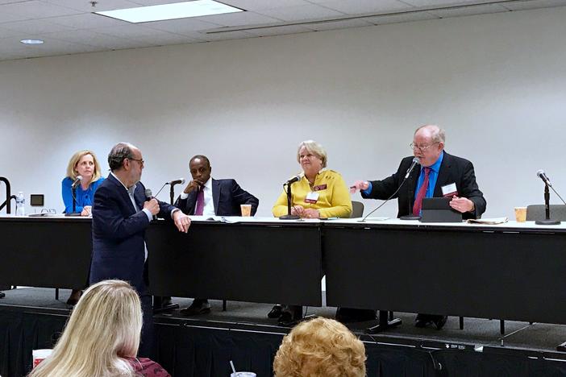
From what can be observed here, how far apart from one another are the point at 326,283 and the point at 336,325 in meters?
2.68

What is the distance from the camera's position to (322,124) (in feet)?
29.3

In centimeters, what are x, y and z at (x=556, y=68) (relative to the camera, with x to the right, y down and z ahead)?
(271, -119, 765)

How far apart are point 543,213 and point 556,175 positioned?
6.89 feet

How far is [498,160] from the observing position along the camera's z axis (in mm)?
7988

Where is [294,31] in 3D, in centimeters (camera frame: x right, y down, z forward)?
(14, -181, 895)

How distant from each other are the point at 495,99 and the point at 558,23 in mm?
946

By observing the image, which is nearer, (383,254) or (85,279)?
(383,254)

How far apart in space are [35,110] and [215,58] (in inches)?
121

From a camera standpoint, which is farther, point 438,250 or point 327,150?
point 327,150

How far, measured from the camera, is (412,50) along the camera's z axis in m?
8.37

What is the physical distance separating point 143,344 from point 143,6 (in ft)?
12.3

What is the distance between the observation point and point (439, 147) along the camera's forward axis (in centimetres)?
531

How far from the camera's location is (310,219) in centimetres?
512

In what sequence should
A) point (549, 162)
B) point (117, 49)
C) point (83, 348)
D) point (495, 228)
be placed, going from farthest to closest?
point (117, 49) → point (549, 162) → point (495, 228) → point (83, 348)

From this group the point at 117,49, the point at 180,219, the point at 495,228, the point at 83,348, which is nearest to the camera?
the point at 83,348

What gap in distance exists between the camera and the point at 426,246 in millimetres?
4527

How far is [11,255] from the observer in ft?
19.9

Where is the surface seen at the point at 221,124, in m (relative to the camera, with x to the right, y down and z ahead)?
(-0.77, -0.80, 9.60)

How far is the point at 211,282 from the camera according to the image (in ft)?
17.1

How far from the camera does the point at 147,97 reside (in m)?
10.1

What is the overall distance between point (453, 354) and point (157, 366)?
6.20ft

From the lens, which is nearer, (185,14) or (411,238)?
(411,238)
